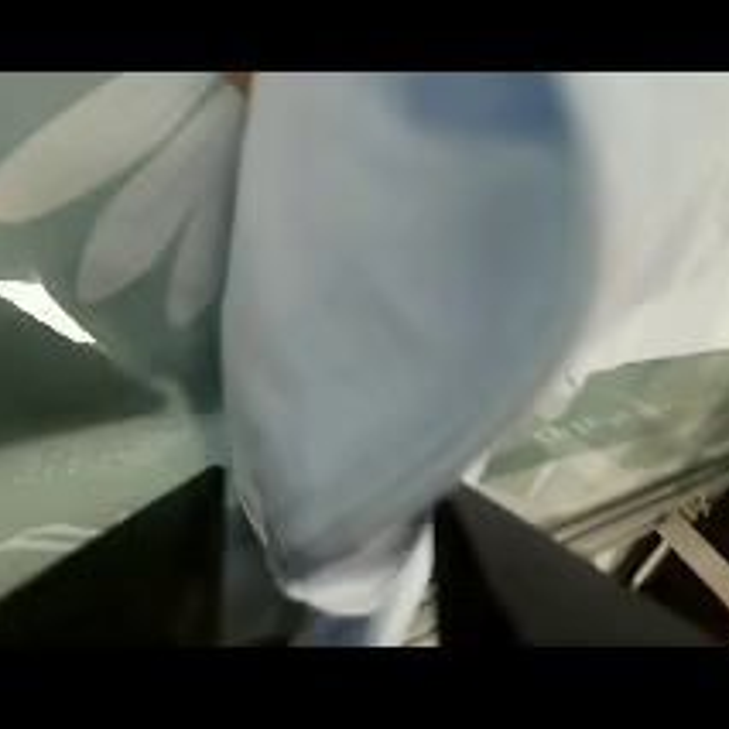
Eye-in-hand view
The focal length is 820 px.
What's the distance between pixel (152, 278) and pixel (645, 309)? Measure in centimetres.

22.1 cm.

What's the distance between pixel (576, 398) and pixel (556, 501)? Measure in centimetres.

8.1 cm.

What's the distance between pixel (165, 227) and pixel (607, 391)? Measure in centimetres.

24.5 cm.

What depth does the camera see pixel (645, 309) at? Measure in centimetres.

31.4 cm.

